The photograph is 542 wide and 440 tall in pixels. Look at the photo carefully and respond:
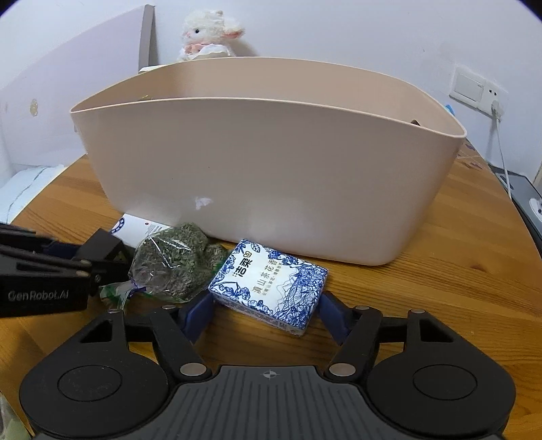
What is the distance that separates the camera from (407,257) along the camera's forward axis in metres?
0.192

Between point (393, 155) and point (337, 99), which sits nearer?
point (393, 155)

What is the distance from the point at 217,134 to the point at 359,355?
4.37 inches

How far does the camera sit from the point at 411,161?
0.336 feet

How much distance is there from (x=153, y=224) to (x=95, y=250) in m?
0.053

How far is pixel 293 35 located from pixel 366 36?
0.167 meters

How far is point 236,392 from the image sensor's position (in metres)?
0.050

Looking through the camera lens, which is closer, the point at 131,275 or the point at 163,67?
the point at 131,275

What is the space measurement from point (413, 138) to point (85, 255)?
0.212 m

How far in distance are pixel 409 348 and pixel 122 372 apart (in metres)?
0.080

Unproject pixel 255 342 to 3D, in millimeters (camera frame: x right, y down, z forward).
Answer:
(-9, 63, 144)

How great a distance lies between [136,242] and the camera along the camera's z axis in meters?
0.176

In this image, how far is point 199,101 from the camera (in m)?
0.102

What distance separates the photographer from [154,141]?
0.127 metres

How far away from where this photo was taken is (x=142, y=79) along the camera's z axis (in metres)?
0.220

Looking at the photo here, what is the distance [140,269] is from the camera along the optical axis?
0.141 metres

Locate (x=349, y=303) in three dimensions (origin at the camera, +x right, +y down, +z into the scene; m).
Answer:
(0.053, 0.045, 0.163)

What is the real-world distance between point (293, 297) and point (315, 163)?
0.246 feet

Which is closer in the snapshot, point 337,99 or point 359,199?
point 359,199

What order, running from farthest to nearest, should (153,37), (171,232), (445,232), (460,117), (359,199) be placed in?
(153,37), (460,117), (445,232), (171,232), (359,199)

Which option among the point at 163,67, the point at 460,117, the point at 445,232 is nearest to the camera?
the point at 445,232

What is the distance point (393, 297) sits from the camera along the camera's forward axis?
16.6 centimetres

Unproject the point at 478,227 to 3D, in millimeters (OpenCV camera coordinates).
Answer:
(247, -13, 225)
